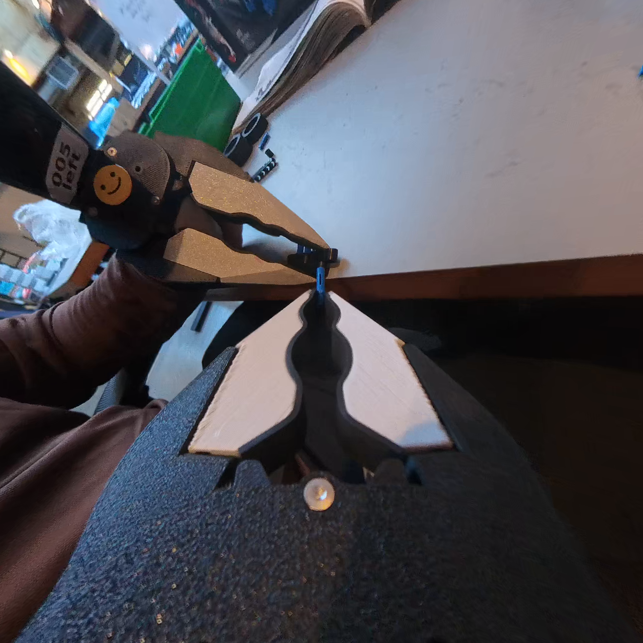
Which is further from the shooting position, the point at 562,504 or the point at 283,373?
the point at 562,504

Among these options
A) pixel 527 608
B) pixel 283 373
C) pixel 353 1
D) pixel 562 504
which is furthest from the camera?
pixel 353 1

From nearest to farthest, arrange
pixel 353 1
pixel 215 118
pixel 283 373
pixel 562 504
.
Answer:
1. pixel 283 373
2. pixel 562 504
3. pixel 353 1
4. pixel 215 118

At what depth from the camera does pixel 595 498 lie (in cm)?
14.5

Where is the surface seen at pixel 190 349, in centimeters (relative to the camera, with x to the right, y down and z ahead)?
(-86.5, 18.5, 178.4)

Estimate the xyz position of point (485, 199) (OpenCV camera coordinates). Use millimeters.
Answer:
(81, -60, 133)

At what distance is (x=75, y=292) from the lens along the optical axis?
649 millimetres

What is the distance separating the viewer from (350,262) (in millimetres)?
176

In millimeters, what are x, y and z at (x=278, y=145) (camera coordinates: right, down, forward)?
(-53, -218, 334)

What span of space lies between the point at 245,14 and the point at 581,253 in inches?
33.97

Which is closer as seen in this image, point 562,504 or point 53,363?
point 562,504

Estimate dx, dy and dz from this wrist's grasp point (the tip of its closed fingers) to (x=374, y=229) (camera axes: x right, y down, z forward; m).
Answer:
(0.035, -0.045, 0.021)

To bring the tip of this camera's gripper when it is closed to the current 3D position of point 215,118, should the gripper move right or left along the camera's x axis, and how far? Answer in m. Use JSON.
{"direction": "left", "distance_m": 0.187}

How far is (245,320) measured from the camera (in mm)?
409

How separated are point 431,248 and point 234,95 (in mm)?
605

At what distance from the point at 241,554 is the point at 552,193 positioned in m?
0.161

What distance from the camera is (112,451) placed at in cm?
20.1

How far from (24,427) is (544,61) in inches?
17.10

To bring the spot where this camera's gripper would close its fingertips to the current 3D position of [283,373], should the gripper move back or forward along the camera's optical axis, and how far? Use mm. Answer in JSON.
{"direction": "back", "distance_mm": 68}

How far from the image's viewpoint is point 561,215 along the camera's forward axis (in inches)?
4.30

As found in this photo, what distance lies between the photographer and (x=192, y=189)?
0.175 m

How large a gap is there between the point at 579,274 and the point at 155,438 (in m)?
0.157

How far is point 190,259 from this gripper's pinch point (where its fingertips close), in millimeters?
94

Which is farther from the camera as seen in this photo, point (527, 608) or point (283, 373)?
point (283, 373)

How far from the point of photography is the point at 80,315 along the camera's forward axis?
318mm

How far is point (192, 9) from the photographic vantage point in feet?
2.025

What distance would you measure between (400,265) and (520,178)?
6.6 cm
